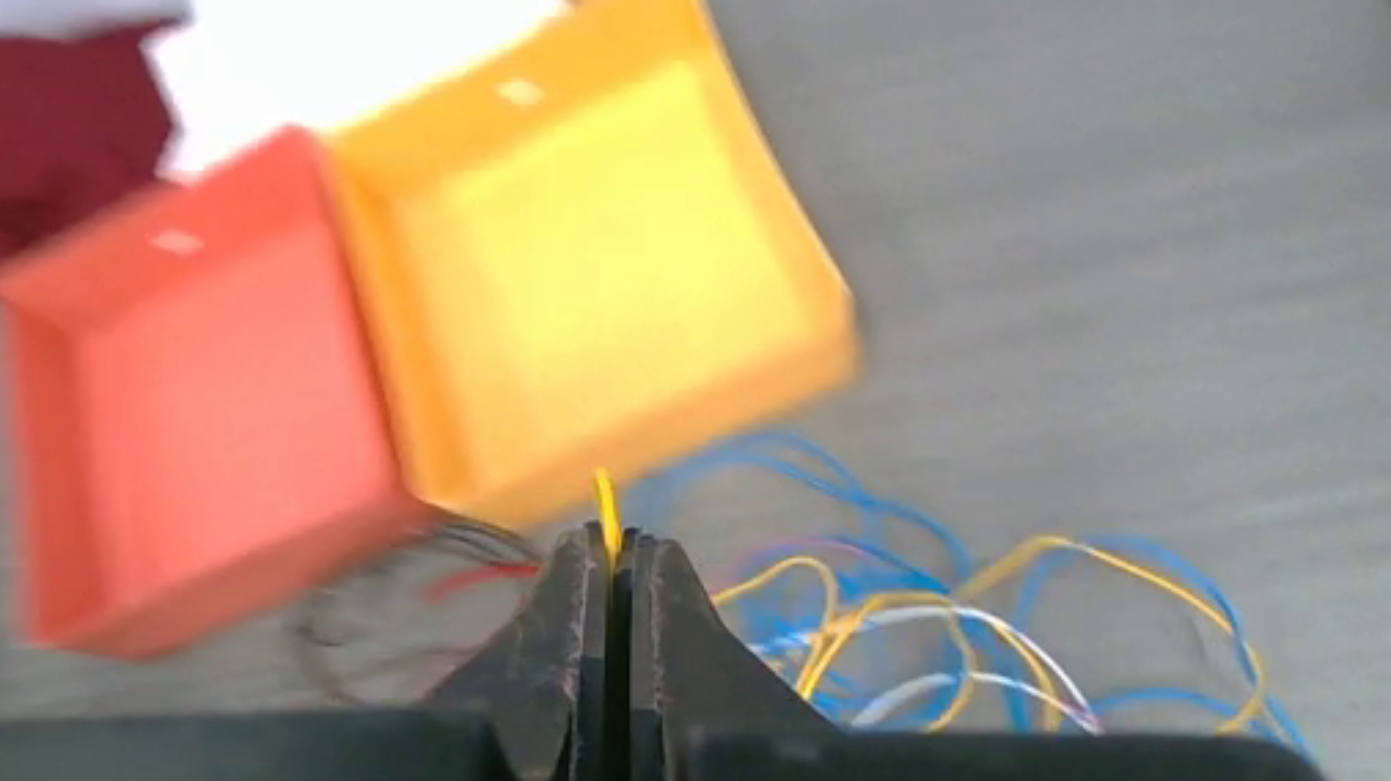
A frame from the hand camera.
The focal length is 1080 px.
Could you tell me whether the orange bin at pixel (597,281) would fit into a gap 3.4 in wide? nope
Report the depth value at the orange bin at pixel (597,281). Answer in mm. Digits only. 499
